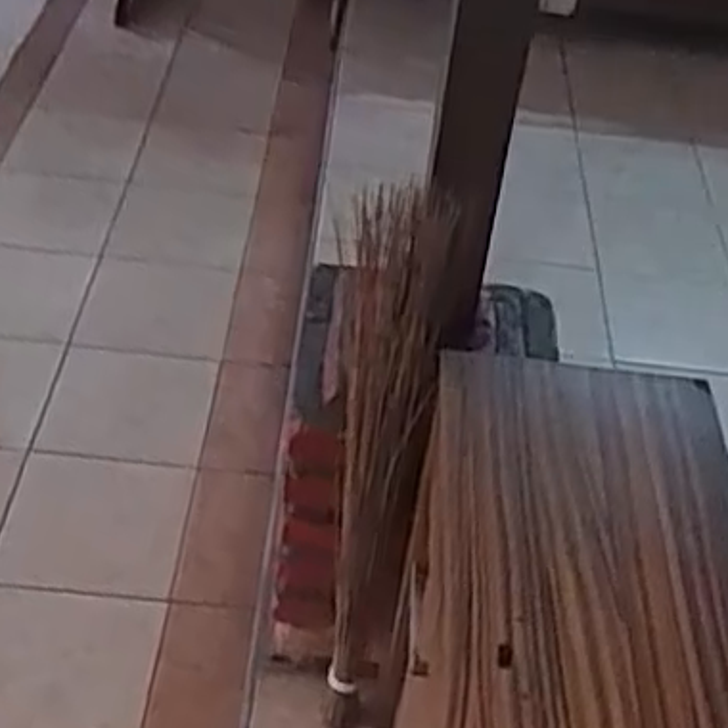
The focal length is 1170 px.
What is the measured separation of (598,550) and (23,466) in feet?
4.178

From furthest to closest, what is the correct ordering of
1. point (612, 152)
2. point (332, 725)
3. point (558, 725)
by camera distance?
point (612, 152) > point (332, 725) > point (558, 725)

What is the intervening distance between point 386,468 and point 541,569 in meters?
0.322

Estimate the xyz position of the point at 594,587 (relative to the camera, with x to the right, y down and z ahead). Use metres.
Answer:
(0.207, 0.201, 1.035)

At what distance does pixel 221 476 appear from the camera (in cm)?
200.8

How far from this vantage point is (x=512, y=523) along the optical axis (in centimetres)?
107.2

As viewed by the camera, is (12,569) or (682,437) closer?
(682,437)

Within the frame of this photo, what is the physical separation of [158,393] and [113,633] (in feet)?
1.647

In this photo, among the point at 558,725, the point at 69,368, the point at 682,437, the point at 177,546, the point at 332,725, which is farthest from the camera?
the point at 69,368

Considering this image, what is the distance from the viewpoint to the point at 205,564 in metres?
1.838

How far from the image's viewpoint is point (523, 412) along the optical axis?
1.157 m

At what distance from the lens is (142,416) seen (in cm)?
212.8

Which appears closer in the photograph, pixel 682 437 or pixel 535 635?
pixel 535 635

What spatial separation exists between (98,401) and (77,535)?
0.326m

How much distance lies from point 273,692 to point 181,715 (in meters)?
0.165

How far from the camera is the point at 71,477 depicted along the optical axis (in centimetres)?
202.8

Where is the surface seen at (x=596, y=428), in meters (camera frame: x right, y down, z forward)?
(0.233, 0.065, 1.164)

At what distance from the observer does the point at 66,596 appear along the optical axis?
1.836 m

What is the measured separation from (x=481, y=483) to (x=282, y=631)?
60.0cm

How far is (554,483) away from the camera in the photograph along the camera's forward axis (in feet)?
3.614

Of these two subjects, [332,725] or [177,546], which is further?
[177,546]

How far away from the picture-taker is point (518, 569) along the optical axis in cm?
104.3

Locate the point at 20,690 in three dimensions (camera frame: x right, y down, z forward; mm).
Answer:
(-539, 514, 1817)
